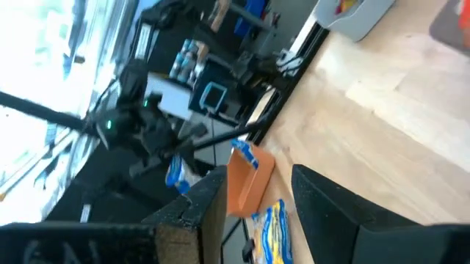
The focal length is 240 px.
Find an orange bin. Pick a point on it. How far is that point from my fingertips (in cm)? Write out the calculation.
Where the fingertips would meet: at (258, 174), depth ~ 10.9 cm
Orange bin: at (242, 171), depth ~ 72.8 cm
Forward = object depth - fingertip depth = 72.8 - 10.9 = 61.9 cm
Right of the fingertips ~ 1.2 cm
Down from the fingertips ~ 9.8 cm
Total distance = sqrt(forward**2 + right**2 + down**2) = sqrt(61.9**2 + 1.2**2 + 9.8**2) = 62.7 cm
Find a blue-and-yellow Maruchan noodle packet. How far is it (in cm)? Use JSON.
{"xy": [273, 248], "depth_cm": 46.7}
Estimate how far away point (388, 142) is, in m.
0.359
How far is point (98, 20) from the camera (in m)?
3.631
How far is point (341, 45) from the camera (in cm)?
55.6
